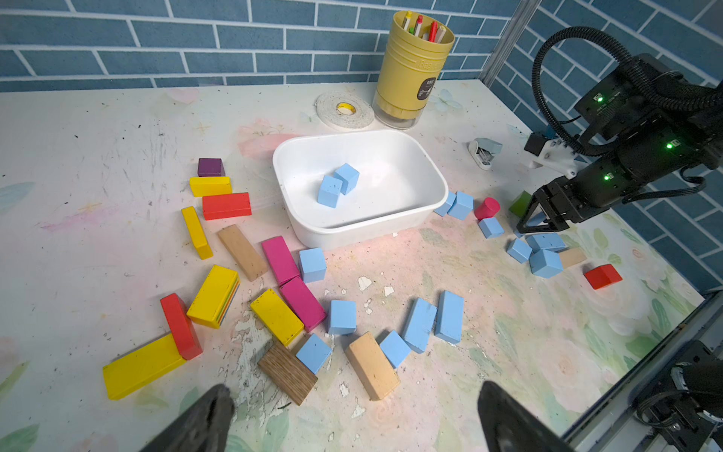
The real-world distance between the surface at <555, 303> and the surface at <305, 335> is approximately 15.4 inches.
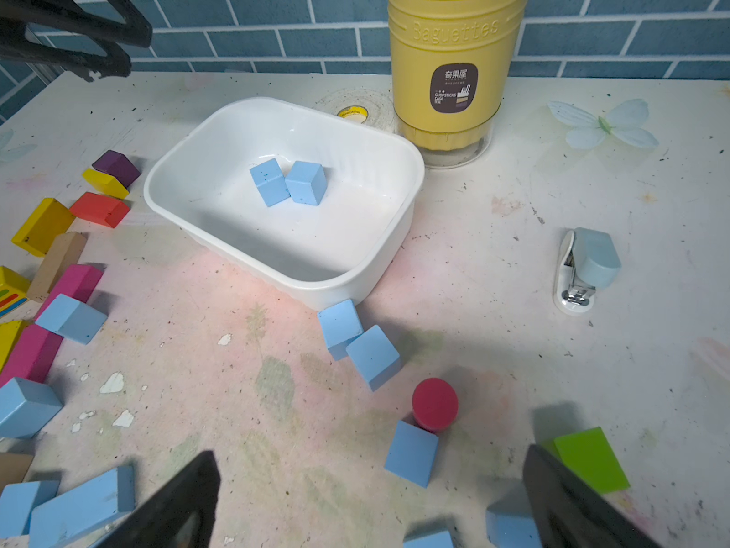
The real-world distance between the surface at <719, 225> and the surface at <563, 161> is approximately 5.6 inches.
